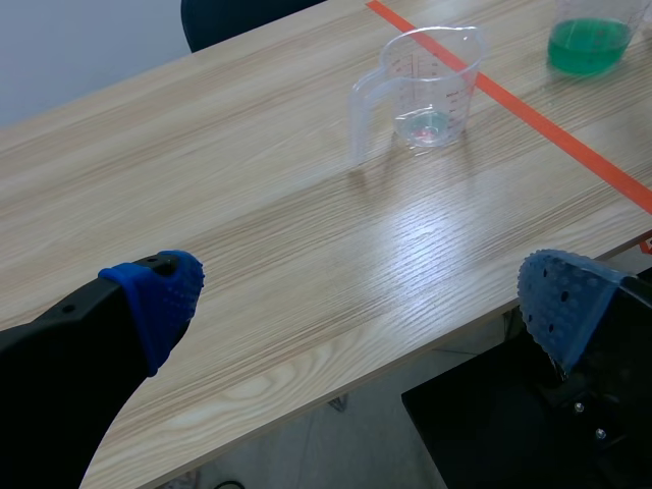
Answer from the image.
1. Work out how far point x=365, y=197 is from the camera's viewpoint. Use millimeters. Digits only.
386
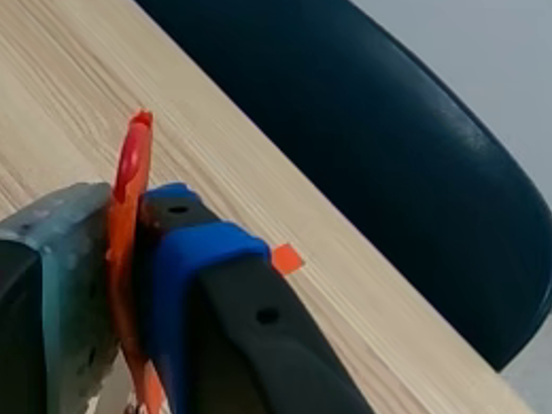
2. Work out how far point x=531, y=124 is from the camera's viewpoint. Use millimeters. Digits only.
1320
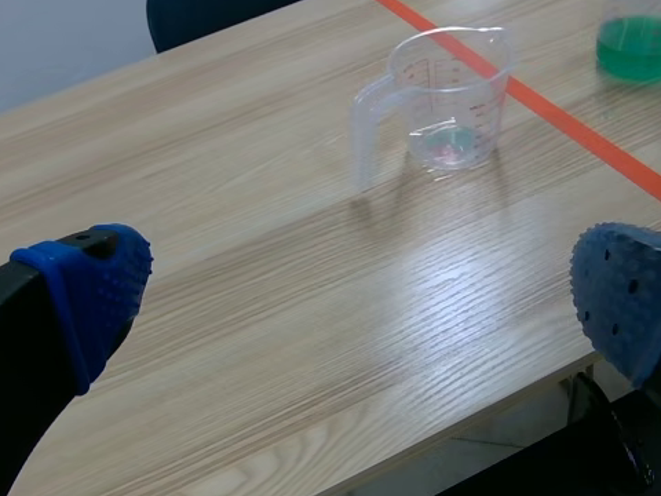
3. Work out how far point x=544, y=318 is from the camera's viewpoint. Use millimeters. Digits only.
336
